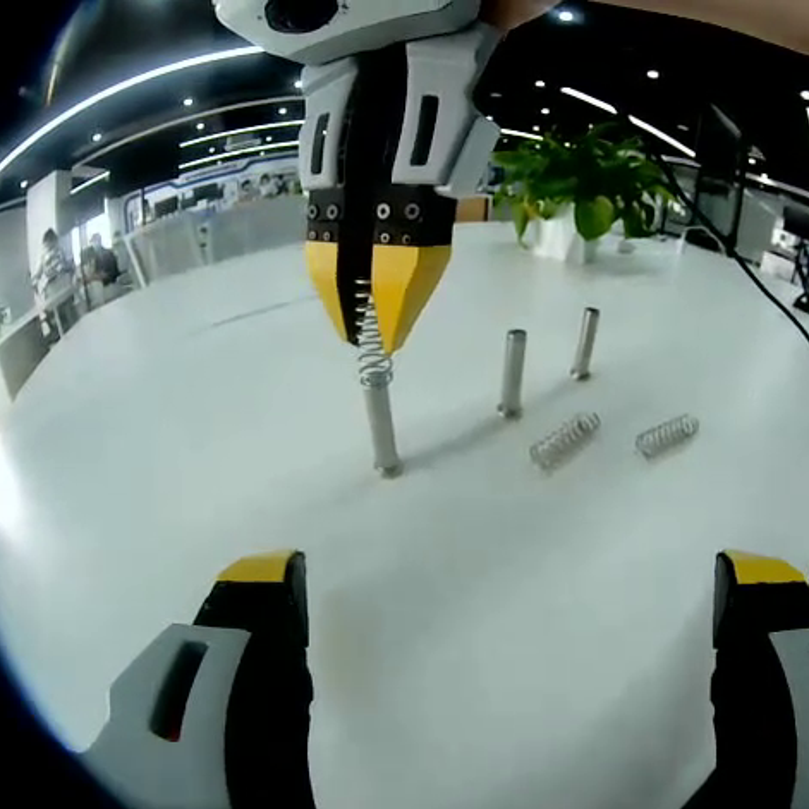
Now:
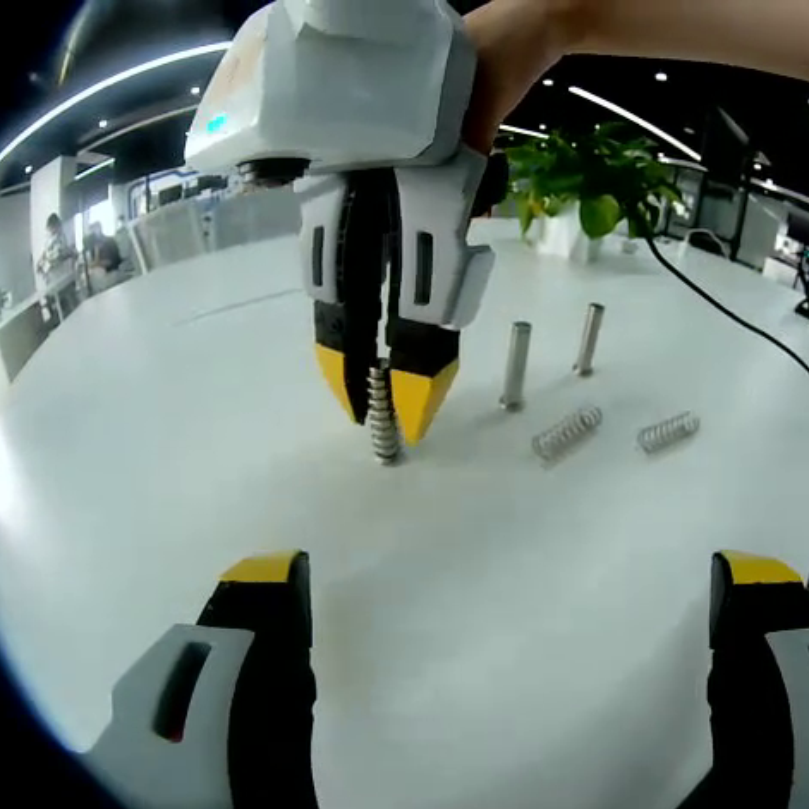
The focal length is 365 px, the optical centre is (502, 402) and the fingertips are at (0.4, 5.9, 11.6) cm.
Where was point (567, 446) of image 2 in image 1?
[565, 453]
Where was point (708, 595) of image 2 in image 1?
[711, 596]
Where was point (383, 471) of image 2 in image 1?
[382, 483]
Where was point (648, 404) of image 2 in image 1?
[646, 408]
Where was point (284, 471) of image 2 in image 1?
[283, 484]
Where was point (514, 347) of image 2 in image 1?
[510, 355]
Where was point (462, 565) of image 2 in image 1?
[463, 576]
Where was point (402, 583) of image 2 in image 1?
[403, 593]
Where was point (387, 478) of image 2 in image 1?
[386, 489]
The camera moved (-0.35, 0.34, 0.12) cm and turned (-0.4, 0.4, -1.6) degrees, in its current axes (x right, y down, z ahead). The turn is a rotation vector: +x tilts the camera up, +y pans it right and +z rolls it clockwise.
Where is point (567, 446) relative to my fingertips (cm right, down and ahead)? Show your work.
Match in image 1: (565, 453)
Lens distortion: small
Without the rotation = (565, 453) rotated by (0.4, -0.4, 1.6) degrees = (561, 452)
Shift in x = 561 - 567 = -6 px, too small to triangulate
Depth by eye: about 21.4 cm
Right of the camera = (x - centre x) * depth / focal length = (567 - 502) * 21.4 / 365 = 3.8 cm
Down from the camera = (y - centre y) * depth / focal length = (446 - 402) * 21.4 / 365 = 2.6 cm
From the fingertips = (right, down, depth) - fingertips = (3.8, 2.6, 21.4) - (0.4, 5.9, 11.6) = (3.4, -3.3, 9.8) cm
Between the fingers? no
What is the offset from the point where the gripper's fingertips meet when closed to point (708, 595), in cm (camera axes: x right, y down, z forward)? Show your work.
Match in image 1: (711, 596)
Lens distortion: too large to triangulate
Depth by eye: about 13.3 cm
Right of the camera: about 9.6 cm
Down from the camera: about 9.0 cm
From the fingertips = (right, down, depth) - fingertips = (9.6, 9.0, 13.3) - (0.4, 5.9, 11.6) = (9.2, 3.1, 1.7) cm
Between the fingers? no
